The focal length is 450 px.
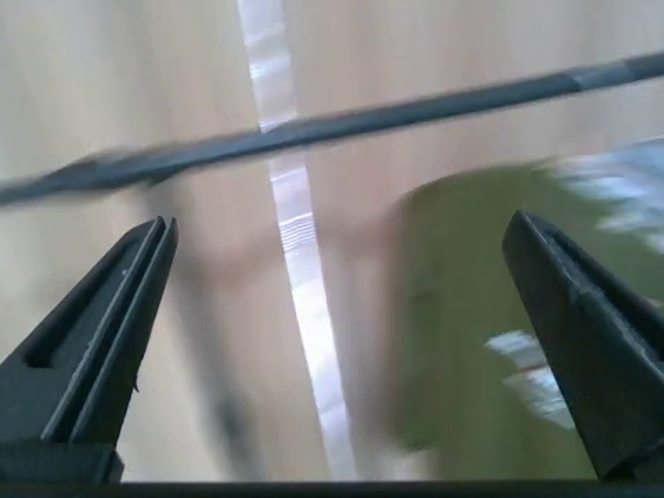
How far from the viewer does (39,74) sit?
0.453m

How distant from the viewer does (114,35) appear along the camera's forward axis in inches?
17.94

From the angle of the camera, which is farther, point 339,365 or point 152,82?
point 339,365

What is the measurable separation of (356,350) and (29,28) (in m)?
0.580

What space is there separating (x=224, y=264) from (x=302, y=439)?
0.370 meters

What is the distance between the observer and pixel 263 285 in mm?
617

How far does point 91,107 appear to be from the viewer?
0.475 m

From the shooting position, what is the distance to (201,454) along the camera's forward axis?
745 millimetres

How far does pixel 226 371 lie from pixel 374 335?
0.235m

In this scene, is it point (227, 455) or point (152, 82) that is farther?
point (227, 455)

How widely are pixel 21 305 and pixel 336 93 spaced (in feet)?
1.632

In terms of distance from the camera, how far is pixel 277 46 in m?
0.490

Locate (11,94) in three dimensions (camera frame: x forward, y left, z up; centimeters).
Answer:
(45.6, 34.4, 16.6)

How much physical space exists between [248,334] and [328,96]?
352mm

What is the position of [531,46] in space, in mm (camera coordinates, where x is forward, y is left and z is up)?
(551, -240, 245)

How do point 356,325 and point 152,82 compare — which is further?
point 356,325

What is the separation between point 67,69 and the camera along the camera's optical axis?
0.455m

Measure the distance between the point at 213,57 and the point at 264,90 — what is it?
6.5 centimetres

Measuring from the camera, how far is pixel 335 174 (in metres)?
0.567

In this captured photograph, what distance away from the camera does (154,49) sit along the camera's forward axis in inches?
18.62

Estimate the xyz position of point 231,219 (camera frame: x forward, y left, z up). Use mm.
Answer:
(564, 128, 39)
